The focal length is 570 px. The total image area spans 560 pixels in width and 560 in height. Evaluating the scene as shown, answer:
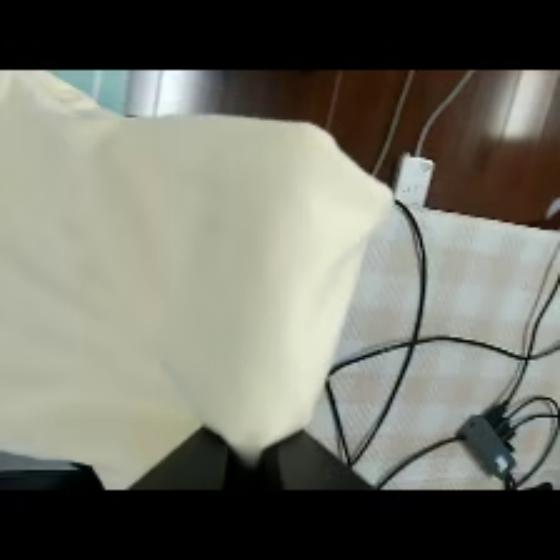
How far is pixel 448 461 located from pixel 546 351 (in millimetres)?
192

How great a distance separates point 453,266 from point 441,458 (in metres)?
0.237

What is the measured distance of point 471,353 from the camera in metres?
0.672

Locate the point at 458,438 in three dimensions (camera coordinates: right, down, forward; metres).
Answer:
(0.262, 0.155, 0.698)

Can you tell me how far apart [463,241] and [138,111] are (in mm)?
374

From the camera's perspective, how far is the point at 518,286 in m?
0.680

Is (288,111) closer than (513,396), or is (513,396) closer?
(288,111)

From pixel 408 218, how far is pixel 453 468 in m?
0.329

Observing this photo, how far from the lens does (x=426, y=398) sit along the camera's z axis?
2.159 feet

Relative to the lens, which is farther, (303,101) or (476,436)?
(476,436)

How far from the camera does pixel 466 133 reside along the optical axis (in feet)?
1.968

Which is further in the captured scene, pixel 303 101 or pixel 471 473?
pixel 471 473

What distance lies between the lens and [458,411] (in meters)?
0.687

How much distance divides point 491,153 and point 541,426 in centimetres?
37.8

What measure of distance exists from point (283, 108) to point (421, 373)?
0.329 m

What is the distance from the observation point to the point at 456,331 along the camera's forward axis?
2.143ft

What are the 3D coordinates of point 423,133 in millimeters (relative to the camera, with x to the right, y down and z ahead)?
(181, -178, 576)

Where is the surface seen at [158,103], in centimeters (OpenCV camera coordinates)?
(-6.7, -16.5, 45.6)

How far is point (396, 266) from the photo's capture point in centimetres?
58.9

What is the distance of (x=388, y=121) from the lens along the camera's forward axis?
0.554m

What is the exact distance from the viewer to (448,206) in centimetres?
61.1
